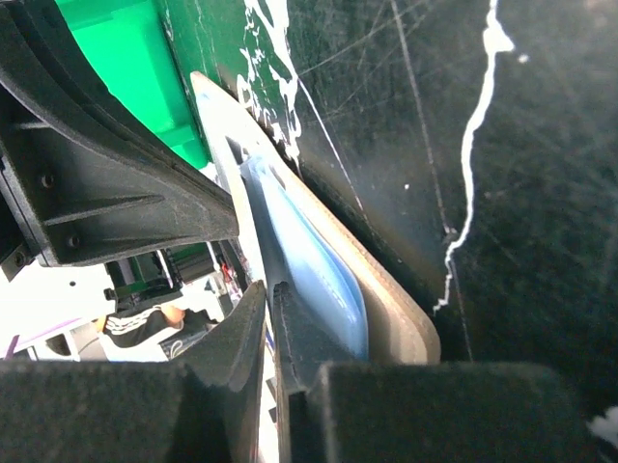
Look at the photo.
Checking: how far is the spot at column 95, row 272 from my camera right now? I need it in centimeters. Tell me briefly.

The camera is separated from the spot at column 95, row 272 by 43.9 centimeters.

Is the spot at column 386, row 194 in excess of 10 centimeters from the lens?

No

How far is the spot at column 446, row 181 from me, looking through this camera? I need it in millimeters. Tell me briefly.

The spot at column 446, row 181 lies at roughly 57 millimeters from the camera.

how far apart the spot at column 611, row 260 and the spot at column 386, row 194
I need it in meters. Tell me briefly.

Straight-line distance, the spot at column 611, row 260 to the spot at column 386, row 194: 0.038 meters.

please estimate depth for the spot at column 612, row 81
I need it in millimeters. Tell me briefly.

The distance from the camera to the spot at column 612, row 81 is 34 millimeters.

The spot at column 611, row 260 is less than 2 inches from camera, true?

Yes

